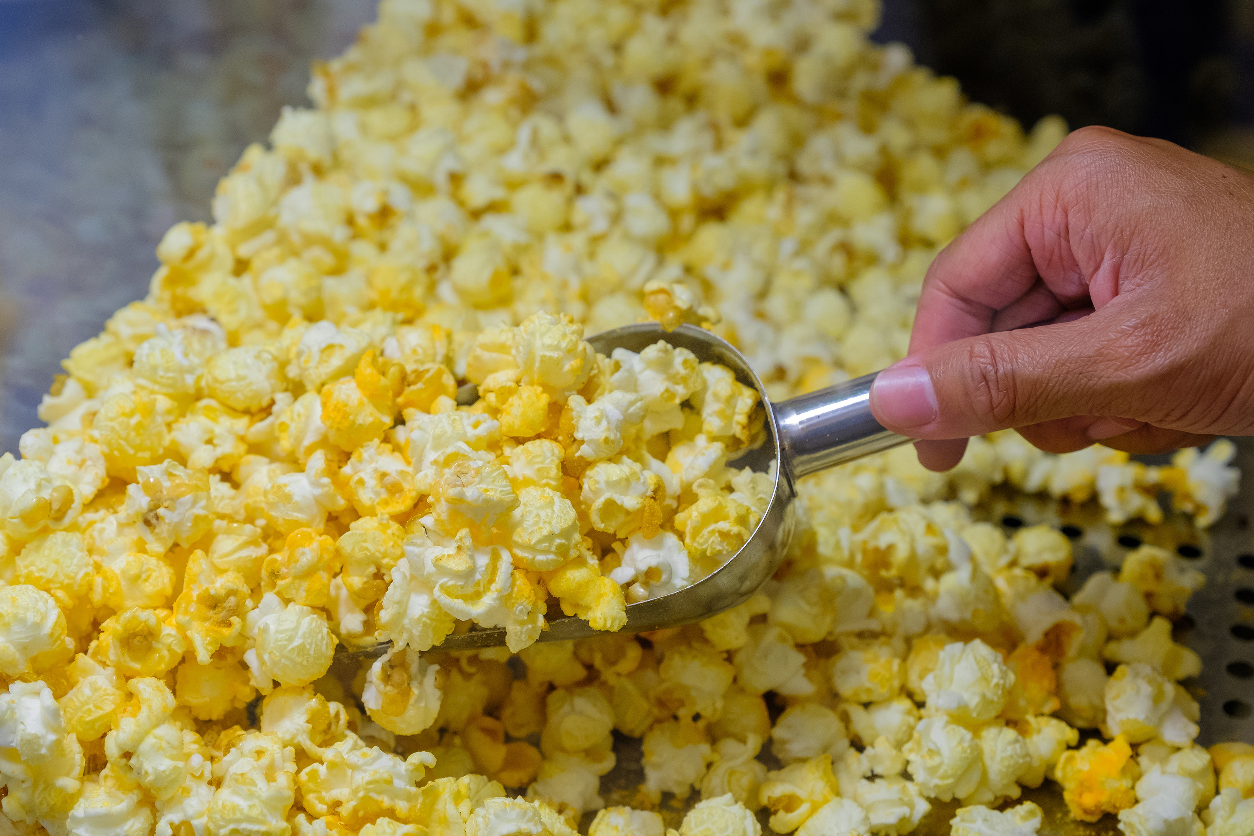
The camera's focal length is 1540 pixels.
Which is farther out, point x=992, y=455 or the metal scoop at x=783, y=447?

point x=992, y=455

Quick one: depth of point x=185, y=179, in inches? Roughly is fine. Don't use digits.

twenty-three inches

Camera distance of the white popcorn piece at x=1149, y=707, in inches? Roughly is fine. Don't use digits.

eighteen inches

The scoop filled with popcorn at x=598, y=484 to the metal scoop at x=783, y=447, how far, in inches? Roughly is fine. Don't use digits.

two inches

